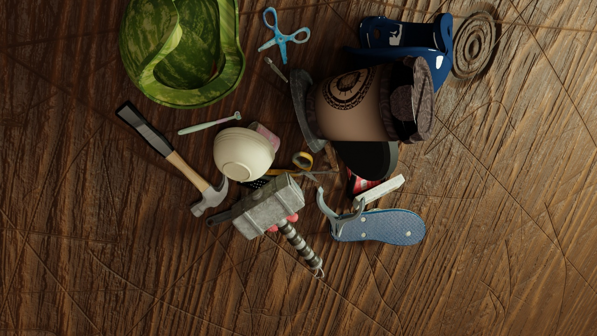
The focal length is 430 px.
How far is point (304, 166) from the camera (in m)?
1.082
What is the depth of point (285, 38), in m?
0.995
